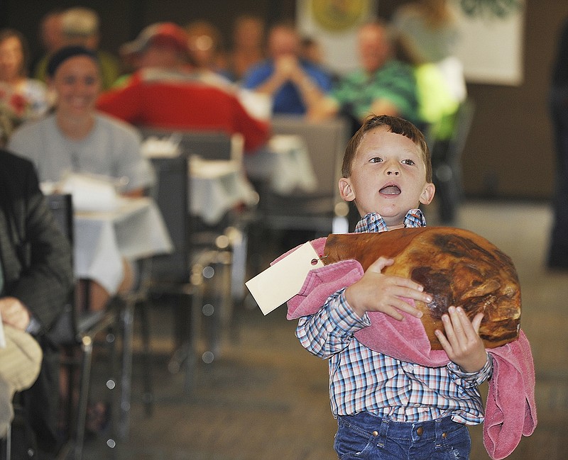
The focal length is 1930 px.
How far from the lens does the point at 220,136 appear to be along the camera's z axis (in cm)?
1003

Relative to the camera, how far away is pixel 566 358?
930 cm

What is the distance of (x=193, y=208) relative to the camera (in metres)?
9.29

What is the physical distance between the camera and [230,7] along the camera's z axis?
24219 millimetres

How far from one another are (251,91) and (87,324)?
10.6 meters

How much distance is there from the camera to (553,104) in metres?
12.7

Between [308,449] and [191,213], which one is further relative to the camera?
[191,213]

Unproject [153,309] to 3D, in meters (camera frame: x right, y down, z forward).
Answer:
(-0.77, 0.47, 11.40)

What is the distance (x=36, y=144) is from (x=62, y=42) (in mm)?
5342

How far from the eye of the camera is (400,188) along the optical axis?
3234 mm

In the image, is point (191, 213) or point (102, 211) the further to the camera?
point (191, 213)

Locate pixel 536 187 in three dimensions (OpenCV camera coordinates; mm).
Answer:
(3131, -528, 23922)

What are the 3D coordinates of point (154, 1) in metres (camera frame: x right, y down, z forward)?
(-1.62, -2.87, 24.14)

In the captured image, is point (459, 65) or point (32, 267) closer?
point (32, 267)

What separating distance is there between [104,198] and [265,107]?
6989 millimetres

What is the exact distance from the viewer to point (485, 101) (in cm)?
2377

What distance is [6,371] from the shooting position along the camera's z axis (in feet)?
14.0

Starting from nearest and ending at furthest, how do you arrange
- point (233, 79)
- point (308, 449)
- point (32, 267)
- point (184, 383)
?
point (32, 267) < point (308, 449) < point (184, 383) < point (233, 79)

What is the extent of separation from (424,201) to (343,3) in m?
20.5

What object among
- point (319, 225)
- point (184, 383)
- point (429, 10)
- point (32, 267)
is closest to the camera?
point (32, 267)

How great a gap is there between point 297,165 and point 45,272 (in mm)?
7547

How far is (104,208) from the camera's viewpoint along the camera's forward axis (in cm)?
676

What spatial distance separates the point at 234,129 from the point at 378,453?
8.49 metres
